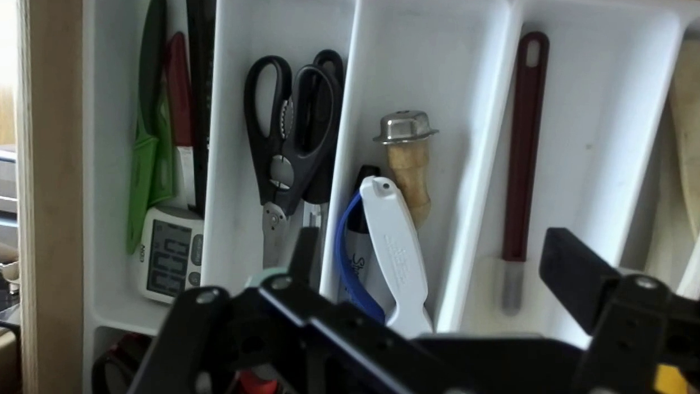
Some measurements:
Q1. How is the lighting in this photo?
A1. Rather dim, with brighter light at the left edge

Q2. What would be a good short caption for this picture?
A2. Robot gripper over a kitchen utensil drawer

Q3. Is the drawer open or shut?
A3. Open

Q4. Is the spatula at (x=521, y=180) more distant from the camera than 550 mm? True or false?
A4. False.

